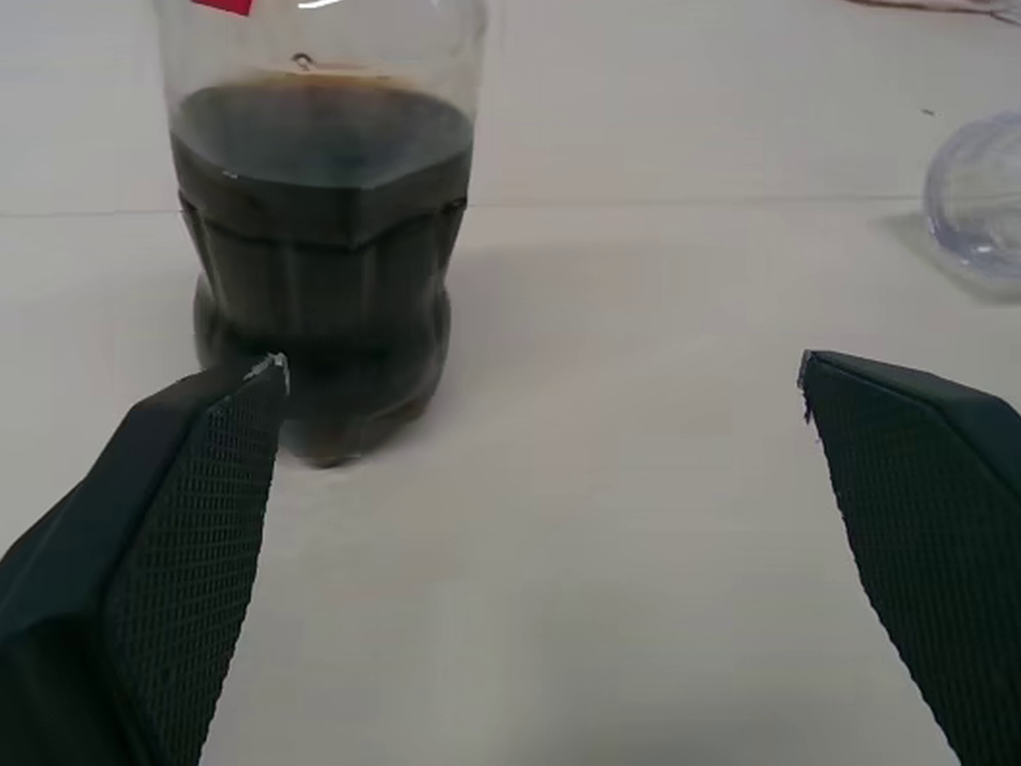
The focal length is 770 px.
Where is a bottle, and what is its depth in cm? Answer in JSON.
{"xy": [323, 22], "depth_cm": 13.1}
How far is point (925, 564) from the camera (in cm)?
7.6
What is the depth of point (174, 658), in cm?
6.5
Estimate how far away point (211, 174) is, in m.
0.140
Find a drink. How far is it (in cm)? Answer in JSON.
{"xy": [323, 186], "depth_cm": 14.0}
